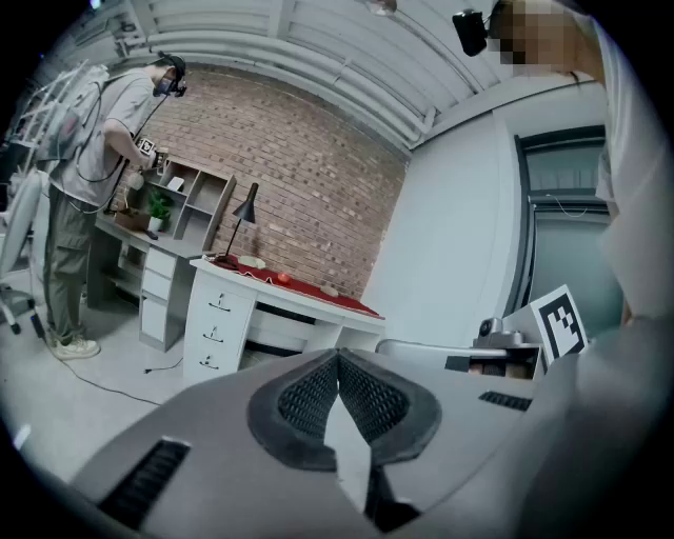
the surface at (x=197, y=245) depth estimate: 101.3 cm
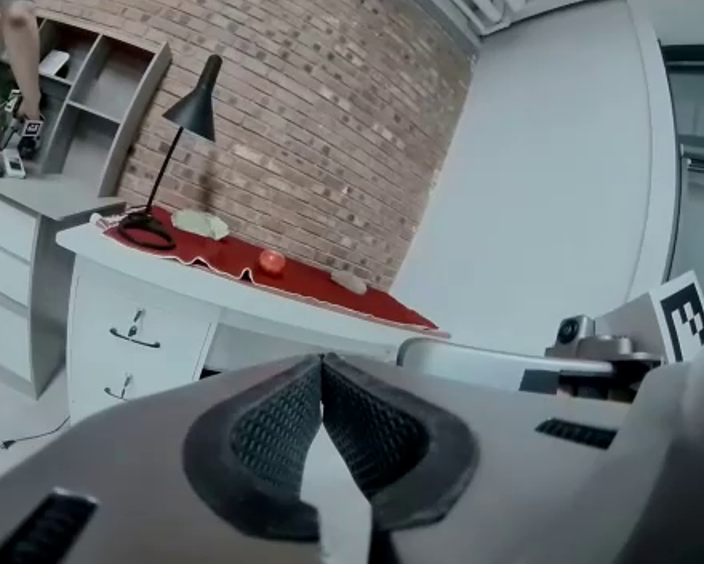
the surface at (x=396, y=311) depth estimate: 96.1 cm
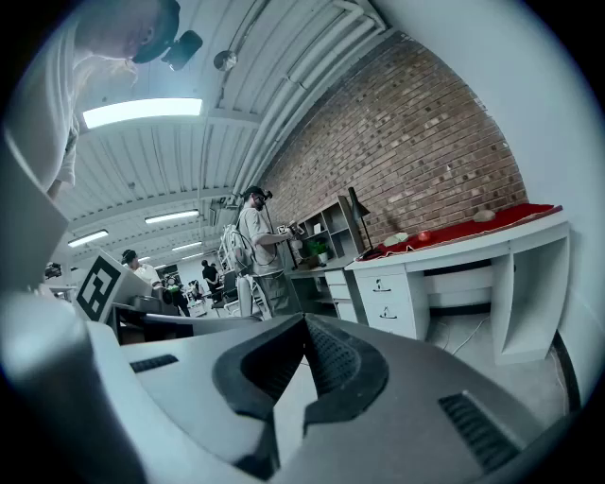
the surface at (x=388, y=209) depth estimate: 111.6 cm
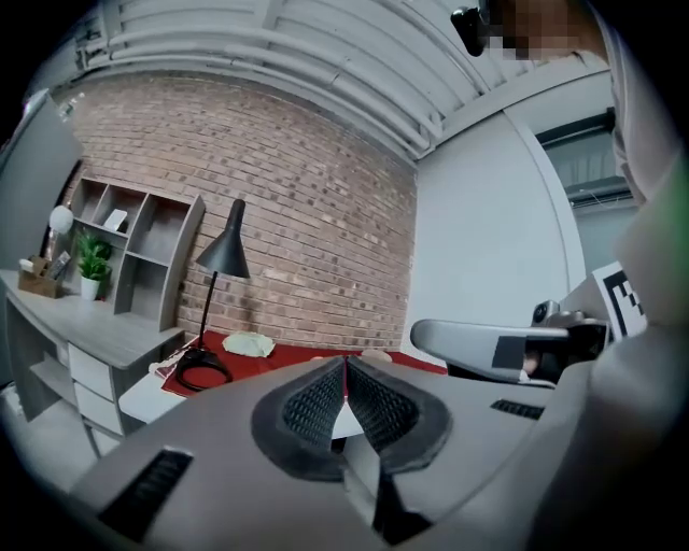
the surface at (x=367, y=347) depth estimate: 104.3 cm
